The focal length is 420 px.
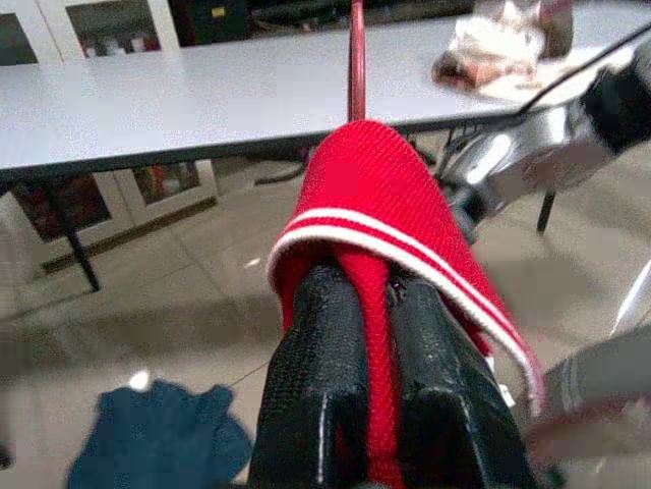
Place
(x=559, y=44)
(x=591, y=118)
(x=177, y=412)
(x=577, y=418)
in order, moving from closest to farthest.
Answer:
1. (x=591, y=118)
2. (x=577, y=418)
3. (x=559, y=44)
4. (x=177, y=412)

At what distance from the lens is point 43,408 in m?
0.98

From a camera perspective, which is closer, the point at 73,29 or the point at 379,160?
the point at 379,160

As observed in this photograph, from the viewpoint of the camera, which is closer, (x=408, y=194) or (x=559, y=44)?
(x=408, y=194)

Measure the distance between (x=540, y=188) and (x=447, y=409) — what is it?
34.1cm

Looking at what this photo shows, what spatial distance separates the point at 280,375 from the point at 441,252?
0.04 m

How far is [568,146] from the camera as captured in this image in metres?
0.32

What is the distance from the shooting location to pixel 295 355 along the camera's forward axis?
0.06 meters

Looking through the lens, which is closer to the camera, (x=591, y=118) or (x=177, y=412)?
(x=591, y=118)

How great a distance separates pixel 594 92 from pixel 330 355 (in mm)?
341

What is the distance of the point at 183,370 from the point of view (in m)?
1.04

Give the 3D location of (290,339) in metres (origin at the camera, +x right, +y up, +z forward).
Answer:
(-0.006, -0.016, 0.067)

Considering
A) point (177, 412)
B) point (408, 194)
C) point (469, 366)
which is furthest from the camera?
point (177, 412)

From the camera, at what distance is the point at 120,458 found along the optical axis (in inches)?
34.37

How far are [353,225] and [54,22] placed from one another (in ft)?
4.69

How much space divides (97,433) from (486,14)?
3.745 feet

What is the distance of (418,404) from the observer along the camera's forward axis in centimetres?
5.7

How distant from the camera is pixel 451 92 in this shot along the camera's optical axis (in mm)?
613

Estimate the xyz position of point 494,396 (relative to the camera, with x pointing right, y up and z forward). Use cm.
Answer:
(2.5, -2.3, 6.2)

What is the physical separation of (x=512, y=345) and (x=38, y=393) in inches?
48.86

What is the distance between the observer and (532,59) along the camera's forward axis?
575 millimetres

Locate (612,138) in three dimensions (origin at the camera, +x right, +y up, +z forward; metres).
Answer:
(0.209, 0.078, 0.302)

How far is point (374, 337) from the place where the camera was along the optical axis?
0.07 meters
